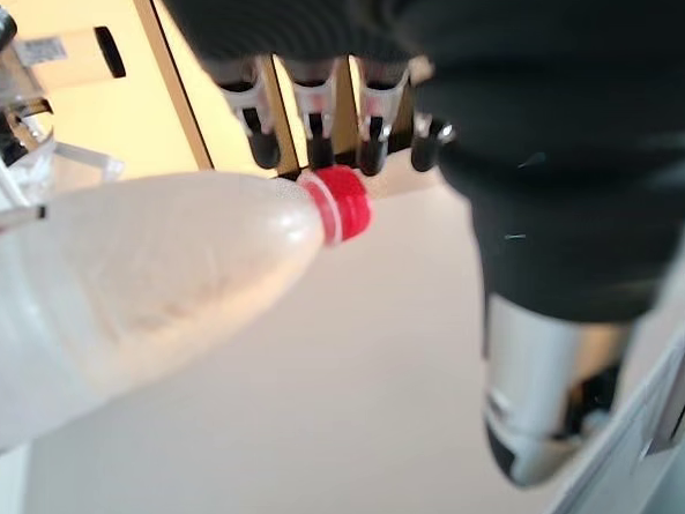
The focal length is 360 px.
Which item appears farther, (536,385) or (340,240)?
(340,240)

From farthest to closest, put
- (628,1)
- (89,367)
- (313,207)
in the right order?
(313,207) > (89,367) > (628,1)

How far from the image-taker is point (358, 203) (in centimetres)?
14.0

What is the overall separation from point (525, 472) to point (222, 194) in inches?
4.14

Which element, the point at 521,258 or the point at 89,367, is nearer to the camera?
the point at 521,258

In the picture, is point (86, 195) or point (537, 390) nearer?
point (537, 390)

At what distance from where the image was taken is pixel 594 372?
7.0 cm

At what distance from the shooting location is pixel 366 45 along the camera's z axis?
0.074 meters

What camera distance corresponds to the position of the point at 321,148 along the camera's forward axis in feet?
0.506

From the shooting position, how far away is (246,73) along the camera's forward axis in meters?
0.117

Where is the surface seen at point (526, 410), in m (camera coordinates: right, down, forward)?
(0.039, 0.033, 0.073)

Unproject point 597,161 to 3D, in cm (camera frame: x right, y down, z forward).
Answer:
(3.5, -1.3, 4.9)

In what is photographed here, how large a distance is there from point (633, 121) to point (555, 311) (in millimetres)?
33

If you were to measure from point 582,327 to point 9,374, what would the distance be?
4.57 inches

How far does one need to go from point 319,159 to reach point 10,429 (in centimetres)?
13.4

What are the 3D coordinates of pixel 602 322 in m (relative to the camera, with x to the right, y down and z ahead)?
(0.047, 0.012, 0.063)

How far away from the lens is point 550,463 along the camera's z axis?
0.076m

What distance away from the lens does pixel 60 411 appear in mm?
87

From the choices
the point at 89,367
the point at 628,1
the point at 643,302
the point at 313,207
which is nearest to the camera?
the point at 628,1

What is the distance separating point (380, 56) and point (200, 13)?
36 mm

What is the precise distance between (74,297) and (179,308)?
22 millimetres

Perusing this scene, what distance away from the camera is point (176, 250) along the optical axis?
0.094 meters

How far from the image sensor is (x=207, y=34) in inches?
3.09
